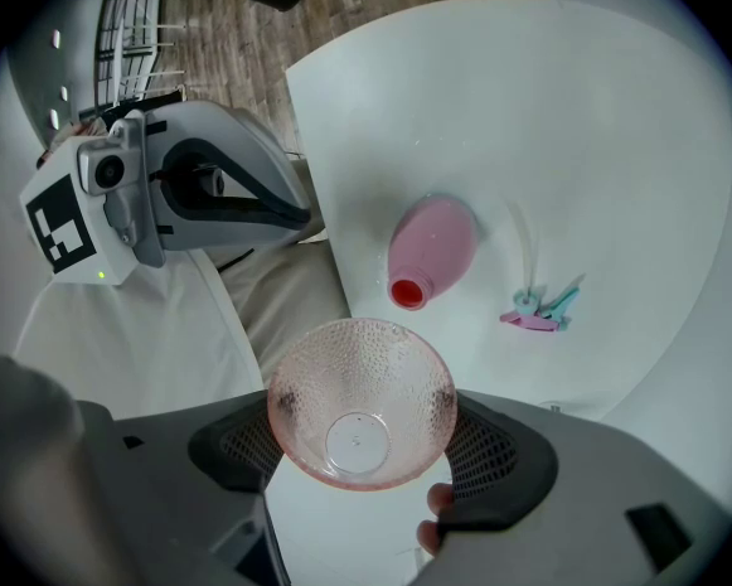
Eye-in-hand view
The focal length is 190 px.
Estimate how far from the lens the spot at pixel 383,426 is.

Depth: 3.1 in.

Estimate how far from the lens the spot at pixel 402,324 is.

Depth: 13.9 in.

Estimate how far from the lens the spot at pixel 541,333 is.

Depth: 8.8 in.

